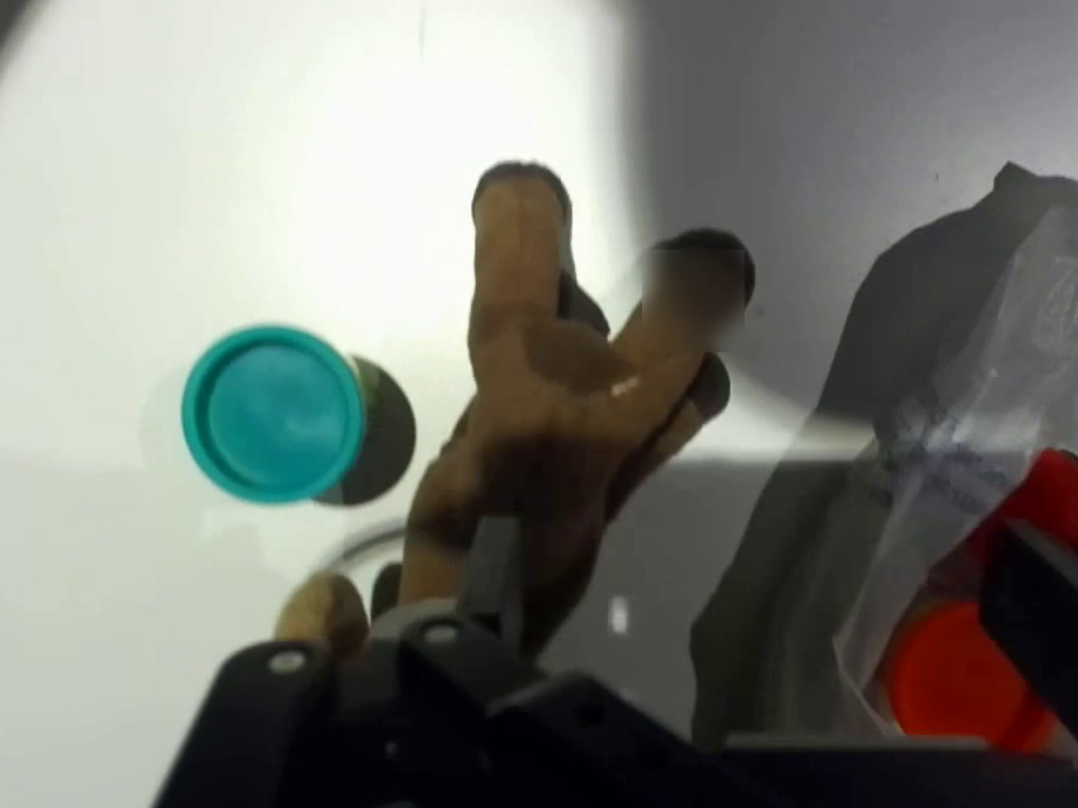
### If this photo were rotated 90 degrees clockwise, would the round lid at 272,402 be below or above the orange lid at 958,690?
above

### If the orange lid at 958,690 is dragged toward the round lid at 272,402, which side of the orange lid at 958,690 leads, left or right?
left

